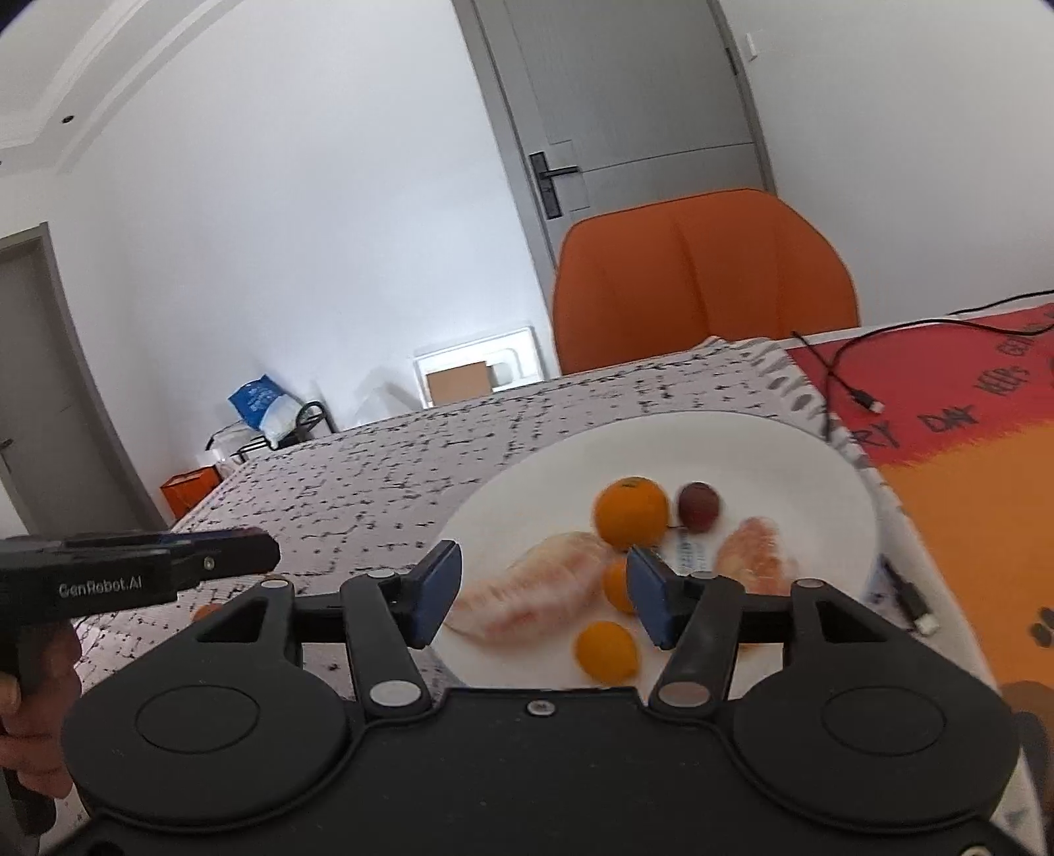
Prompt: From where this photo was taken, how far away is the red-orange mat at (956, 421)? Give it in cm. Digits only.
Response: 25.0

Prompt: Would you mind estimating how wide the dark plum is? Give it in cm. Digits only.
Response: 2.2

Prompt: I'd like to know the distance between the red-orange mat and the dark plum at (699, 504). Give it in cm. Digits only.
Response: 21.5

Prompt: how far away is the plate from the camera in this shot
Give it in cm. Digits only.
Response: 20.6

